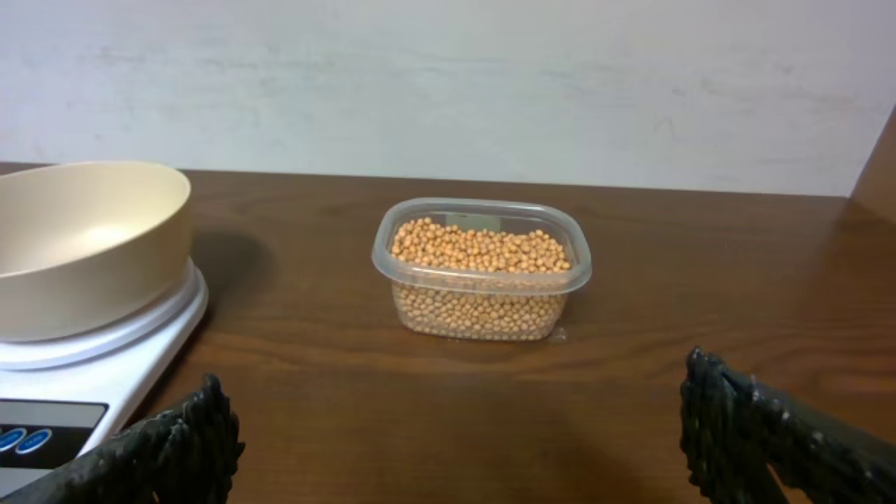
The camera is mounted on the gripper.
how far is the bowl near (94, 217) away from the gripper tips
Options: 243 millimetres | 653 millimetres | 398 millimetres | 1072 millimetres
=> 398 millimetres
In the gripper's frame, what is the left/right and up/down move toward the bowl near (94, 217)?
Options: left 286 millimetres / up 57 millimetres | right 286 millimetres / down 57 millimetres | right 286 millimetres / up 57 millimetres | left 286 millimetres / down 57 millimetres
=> left 286 millimetres / down 57 millimetres
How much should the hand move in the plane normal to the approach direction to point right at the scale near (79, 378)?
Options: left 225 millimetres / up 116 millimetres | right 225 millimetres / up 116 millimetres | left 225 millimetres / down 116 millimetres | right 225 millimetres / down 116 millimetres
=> left 225 millimetres / down 116 millimetres
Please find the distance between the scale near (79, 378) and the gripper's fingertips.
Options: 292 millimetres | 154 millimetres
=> 292 millimetres
